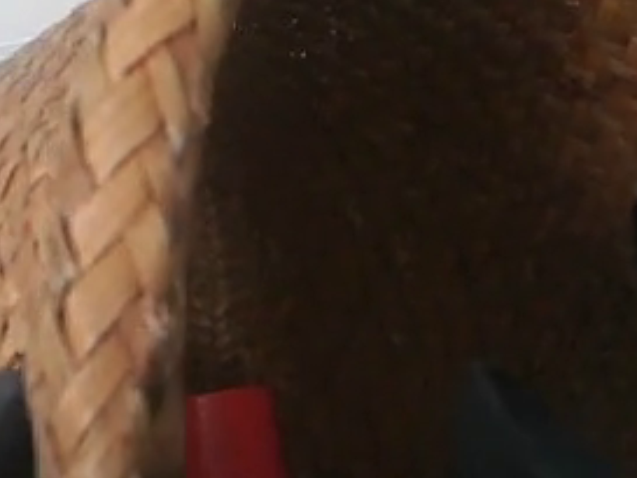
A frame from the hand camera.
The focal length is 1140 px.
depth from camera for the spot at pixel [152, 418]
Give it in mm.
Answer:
Roughly 92 millimeters.
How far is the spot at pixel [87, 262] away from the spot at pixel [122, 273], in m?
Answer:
Roughly 0.003 meters.
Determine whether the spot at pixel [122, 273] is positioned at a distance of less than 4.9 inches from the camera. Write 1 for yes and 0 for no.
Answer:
1
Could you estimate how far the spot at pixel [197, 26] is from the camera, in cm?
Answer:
Roughly 9.4 centimeters.
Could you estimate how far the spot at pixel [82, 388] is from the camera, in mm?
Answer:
Roughly 90 millimeters.
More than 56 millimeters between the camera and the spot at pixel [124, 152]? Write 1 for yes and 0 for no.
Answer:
1
